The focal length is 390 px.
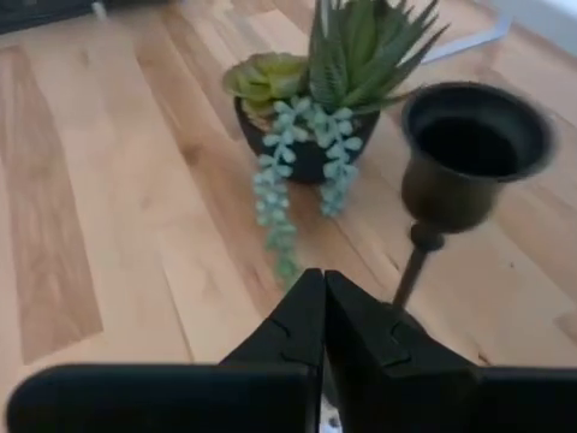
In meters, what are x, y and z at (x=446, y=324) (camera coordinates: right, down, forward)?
(0.093, 0.063, 0.229)

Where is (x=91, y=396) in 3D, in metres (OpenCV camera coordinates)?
(-0.018, 0.017, 0.036)

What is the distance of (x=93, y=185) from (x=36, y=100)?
13.6cm

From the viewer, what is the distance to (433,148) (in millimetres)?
97

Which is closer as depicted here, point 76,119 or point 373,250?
point 373,250

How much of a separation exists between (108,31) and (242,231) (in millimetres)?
313

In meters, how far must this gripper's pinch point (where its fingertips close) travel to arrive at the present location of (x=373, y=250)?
0.158

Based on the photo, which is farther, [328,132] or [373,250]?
[373,250]

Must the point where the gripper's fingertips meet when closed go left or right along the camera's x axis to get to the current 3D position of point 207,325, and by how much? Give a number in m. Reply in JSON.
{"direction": "left", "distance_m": 0.058}

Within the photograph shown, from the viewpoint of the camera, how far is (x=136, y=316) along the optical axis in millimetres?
236

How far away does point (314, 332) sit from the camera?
0.069 metres

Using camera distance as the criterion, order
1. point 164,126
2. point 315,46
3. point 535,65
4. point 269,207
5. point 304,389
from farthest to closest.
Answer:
point 535,65, point 164,126, point 269,207, point 315,46, point 304,389

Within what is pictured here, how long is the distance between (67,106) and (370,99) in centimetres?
27.9

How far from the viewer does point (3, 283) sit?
25.1cm

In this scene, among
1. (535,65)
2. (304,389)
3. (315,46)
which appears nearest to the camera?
(304,389)

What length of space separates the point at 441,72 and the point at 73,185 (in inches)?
13.32

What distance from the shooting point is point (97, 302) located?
0.242m

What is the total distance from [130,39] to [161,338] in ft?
1.112

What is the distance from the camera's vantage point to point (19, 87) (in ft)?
1.226

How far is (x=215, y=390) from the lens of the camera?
0.117 feet

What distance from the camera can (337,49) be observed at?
22.5 cm

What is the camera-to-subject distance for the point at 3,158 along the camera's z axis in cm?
31.8

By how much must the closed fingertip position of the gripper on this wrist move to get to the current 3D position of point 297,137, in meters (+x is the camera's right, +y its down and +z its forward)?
(-0.005, -0.066, 0.125)

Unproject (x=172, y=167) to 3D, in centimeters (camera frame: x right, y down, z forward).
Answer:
(-9.1, -3.8, 30.8)

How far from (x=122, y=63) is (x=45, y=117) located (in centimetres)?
9.5

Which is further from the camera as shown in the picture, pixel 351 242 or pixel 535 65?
pixel 535 65

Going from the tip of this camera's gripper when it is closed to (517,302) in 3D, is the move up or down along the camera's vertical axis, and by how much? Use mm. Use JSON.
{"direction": "down", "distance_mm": 33}
